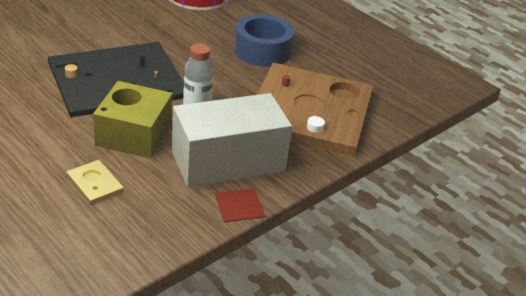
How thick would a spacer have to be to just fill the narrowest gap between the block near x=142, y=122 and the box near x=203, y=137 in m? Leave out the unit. 0.024
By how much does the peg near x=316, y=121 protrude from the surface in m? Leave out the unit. 0.012
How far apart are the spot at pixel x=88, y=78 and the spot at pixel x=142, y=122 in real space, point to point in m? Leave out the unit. 0.212
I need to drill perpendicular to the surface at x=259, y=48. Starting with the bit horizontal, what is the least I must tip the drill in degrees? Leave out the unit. 0
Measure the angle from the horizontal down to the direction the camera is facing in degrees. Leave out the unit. 38
